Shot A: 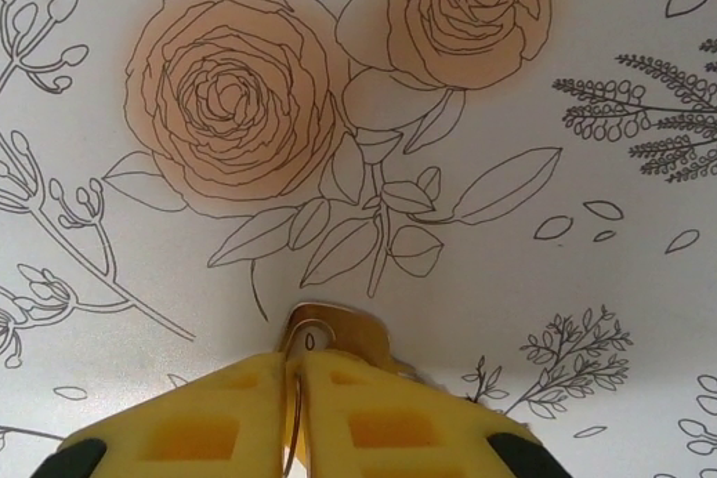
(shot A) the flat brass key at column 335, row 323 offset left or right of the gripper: Right: 0.8 cm.
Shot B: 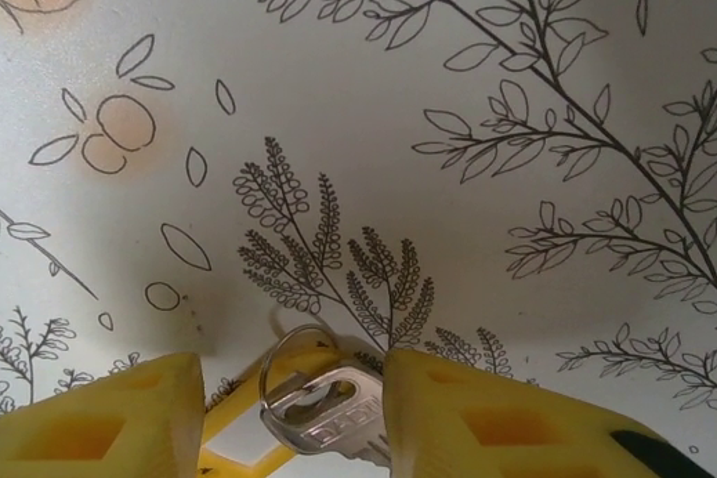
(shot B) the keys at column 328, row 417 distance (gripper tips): 2.1 cm.
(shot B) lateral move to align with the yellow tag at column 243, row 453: Left: 1.0 cm.
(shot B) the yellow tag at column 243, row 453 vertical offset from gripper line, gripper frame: Down: 3.0 cm.
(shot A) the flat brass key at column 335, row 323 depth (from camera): 9.9 cm.
